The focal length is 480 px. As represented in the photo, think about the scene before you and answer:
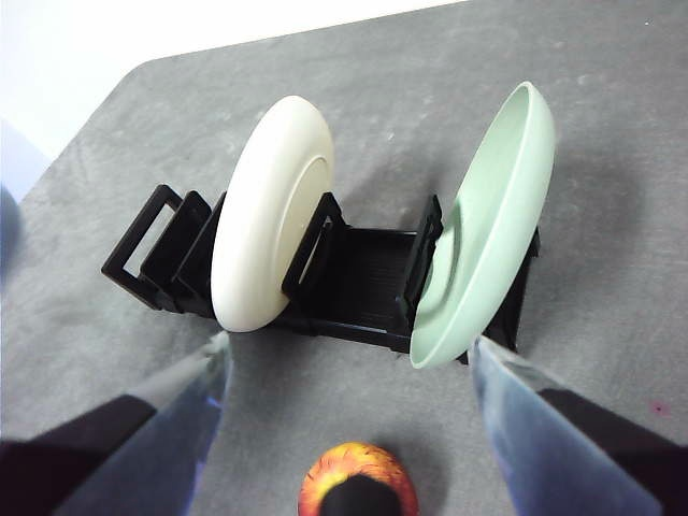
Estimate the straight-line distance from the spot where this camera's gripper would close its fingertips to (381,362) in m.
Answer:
0.280

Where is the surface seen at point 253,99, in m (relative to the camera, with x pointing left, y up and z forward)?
(0.150, 0.238, 0.734)

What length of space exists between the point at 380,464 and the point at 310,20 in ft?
2.332

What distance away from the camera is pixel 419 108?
0.578m

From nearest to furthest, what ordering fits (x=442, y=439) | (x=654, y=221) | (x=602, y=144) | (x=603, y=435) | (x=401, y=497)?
(x=603, y=435) < (x=401, y=497) < (x=442, y=439) < (x=654, y=221) < (x=602, y=144)

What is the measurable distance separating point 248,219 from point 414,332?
15.8cm

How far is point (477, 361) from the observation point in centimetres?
12.9

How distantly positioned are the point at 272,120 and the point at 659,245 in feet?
0.999

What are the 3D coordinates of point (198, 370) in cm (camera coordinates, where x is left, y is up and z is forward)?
(3.4, -2.5, 10.7)

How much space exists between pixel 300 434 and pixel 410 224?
0.222 m

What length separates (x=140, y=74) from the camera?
954mm

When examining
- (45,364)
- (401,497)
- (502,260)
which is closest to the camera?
(502,260)

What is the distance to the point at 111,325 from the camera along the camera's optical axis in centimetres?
55.8

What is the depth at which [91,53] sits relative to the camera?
3.264 feet

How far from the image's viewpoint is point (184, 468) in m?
0.103

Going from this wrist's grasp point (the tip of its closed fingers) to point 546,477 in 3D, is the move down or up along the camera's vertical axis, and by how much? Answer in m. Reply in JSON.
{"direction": "down", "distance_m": 0.017}

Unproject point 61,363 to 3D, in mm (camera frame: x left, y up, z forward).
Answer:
(328, -122, 550)

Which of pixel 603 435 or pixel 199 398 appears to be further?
pixel 199 398

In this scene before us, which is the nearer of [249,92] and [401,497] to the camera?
[401,497]

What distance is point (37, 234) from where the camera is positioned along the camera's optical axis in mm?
740

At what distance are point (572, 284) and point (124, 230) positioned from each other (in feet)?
1.836

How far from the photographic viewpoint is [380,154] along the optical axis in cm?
55.8

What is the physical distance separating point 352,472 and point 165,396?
234mm

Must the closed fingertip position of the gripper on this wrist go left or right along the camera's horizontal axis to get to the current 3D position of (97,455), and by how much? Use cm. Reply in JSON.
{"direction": "left", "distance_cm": 3.8}

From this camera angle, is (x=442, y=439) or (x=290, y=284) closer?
(x=442, y=439)

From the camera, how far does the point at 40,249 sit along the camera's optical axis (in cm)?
71.0

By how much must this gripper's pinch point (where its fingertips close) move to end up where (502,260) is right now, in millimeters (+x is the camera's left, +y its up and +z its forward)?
(-74, 24, 106)
